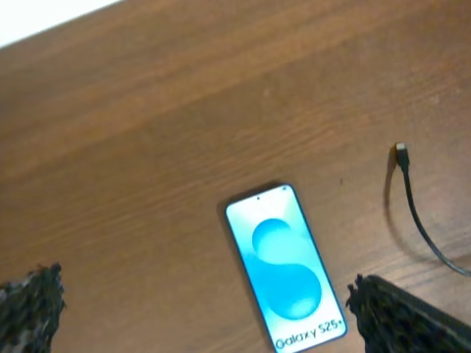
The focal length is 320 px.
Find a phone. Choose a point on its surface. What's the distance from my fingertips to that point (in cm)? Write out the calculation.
Where the fingertips would meet: pixel (210, 289), depth ~ 9.5 cm
Phone: pixel (292, 288), depth ~ 31.5 cm
Forward = object depth - fingertip depth = 31.5 - 9.5 = 22.0 cm
Right of the fingertips ~ 8.0 cm
Down from the fingertips ~ 7.7 cm
Total distance = sqrt(forward**2 + right**2 + down**2) = sqrt(22.0**2 + 8.0**2 + 7.7**2) = 24.6 cm
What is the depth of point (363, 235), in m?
0.328
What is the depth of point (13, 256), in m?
0.336
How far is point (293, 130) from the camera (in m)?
0.346
